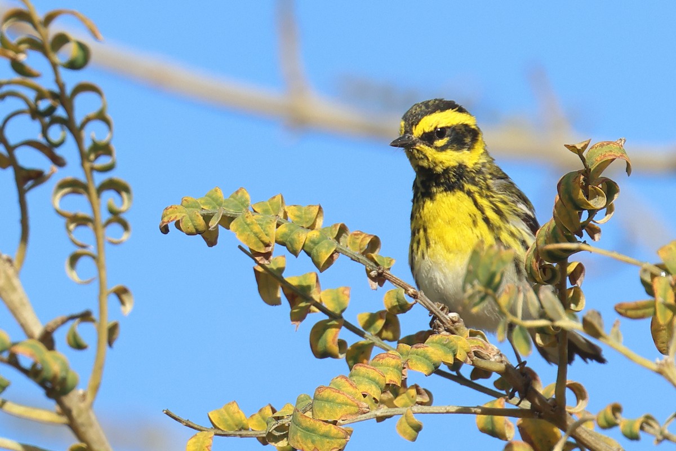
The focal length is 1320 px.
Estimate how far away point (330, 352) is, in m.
0.281
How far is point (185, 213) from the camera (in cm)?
26.7
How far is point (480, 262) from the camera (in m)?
0.232
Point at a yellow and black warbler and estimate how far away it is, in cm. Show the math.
Pixel: (465, 214)
Opposite edges: (418, 105), (552, 362)
Span in pixels = √((552 − 418)² + (362 − 105)²) = 290 px
Real span ≈ 9.8 cm
Depth = focal length × real span ÷ span in pixels = 1320 × 9.8 ÷ 290 = 44.6 cm
